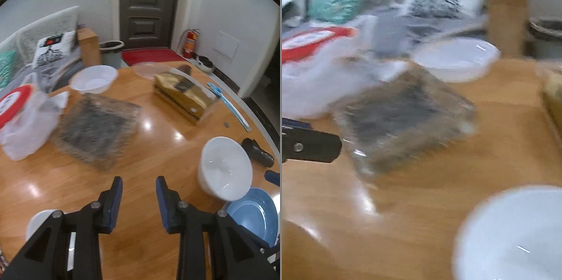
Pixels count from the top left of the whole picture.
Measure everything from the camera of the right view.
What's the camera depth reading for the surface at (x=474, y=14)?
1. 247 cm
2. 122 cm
2.
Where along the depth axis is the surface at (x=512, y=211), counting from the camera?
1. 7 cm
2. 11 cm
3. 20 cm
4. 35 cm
3.
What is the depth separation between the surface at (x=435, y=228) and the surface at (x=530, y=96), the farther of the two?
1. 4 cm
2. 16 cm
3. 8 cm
2.
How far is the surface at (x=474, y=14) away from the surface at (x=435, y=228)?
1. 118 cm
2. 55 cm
1.
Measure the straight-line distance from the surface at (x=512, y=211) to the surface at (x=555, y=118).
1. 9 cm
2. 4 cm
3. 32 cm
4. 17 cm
4.
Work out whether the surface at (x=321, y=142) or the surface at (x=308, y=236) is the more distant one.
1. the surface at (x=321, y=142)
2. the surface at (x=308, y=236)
2.
